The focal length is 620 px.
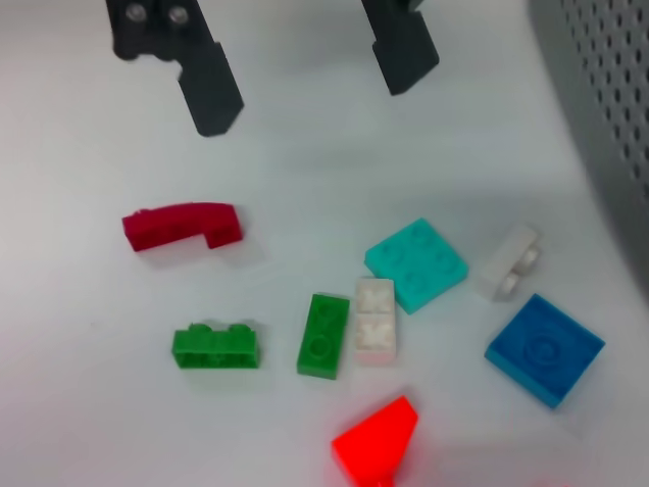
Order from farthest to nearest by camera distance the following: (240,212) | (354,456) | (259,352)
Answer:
(240,212) → (259,352) → (354,456)

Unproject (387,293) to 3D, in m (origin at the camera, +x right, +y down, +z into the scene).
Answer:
(0.025, 0.020, 0.246)

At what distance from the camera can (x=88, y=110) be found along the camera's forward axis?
0.321 meters

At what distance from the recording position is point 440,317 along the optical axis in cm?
25.3

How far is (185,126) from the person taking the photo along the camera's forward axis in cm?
31.4

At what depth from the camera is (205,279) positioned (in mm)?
265

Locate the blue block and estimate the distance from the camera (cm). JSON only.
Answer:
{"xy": [545, 349], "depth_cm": 23.2}

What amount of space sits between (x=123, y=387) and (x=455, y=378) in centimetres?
12.8

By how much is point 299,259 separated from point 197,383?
67 millimetres

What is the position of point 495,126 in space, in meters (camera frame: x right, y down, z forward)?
(0.084, -0.058, 0.307)

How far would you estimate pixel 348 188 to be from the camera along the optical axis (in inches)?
11.41

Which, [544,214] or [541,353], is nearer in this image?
[541,353]

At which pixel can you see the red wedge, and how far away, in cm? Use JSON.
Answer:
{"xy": [376, 446], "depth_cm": 21.2}

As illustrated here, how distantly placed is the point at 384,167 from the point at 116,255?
12.8 cm

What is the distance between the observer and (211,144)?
0.307 m

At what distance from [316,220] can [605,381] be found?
0.135 m

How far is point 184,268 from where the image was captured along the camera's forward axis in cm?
26.9

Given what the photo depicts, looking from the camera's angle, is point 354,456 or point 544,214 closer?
point 354,456

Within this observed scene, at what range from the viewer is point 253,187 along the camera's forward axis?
11.49 inches
